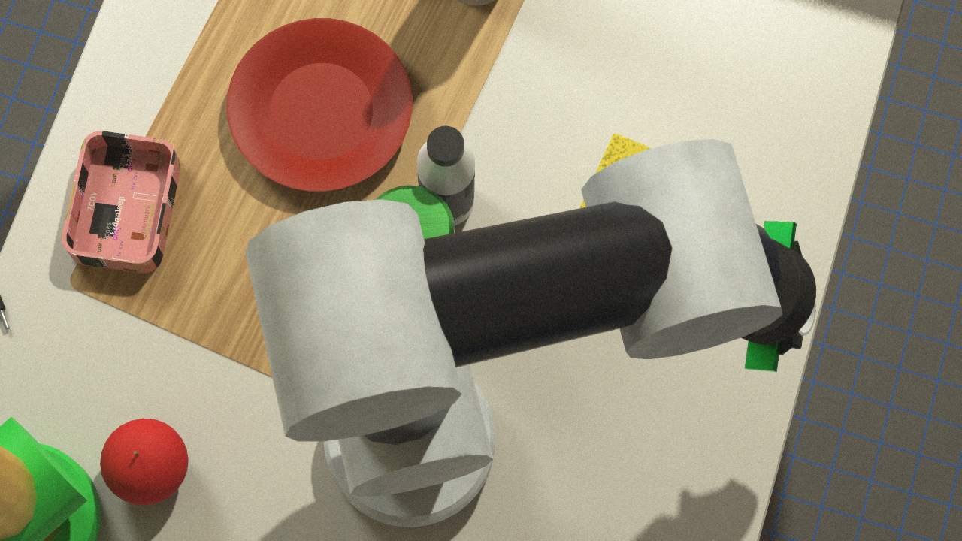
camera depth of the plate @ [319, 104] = 1.6 m
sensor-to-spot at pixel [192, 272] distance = 1.5 m
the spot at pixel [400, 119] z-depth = 1.5 m
